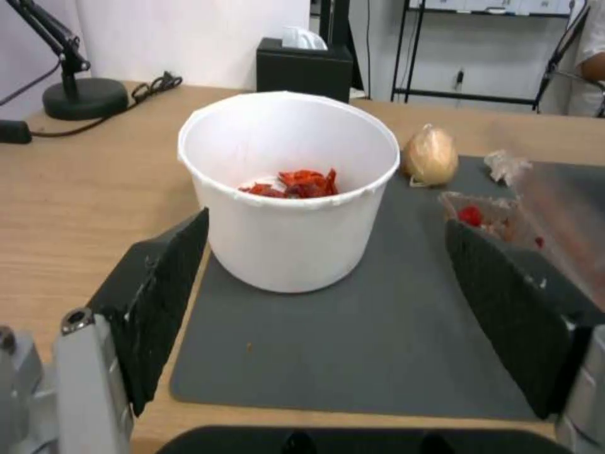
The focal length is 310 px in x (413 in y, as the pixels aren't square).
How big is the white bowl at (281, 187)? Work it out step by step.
True size ≈ 19.0 cm
Edge pixels: (178, 145), (372, 224)
Apparent size = sqrt((372 - 178)^2 + (224 - 145)^2) = 209 px
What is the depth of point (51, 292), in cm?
28.1
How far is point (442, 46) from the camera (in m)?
2.82
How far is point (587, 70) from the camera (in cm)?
167.0
